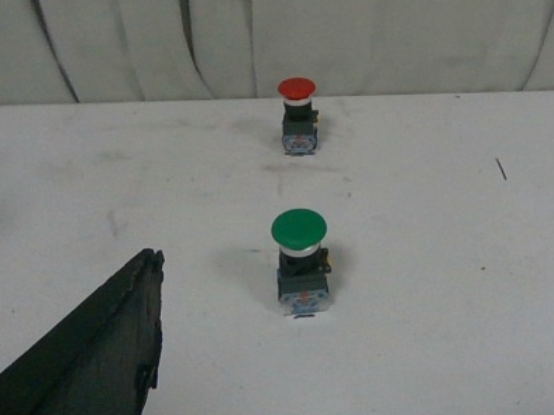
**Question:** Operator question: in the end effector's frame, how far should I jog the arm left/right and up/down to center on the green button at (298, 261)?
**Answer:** left: 0.027 m and down: 0.218 m

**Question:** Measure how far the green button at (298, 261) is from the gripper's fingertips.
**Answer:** roughly 0.314 m

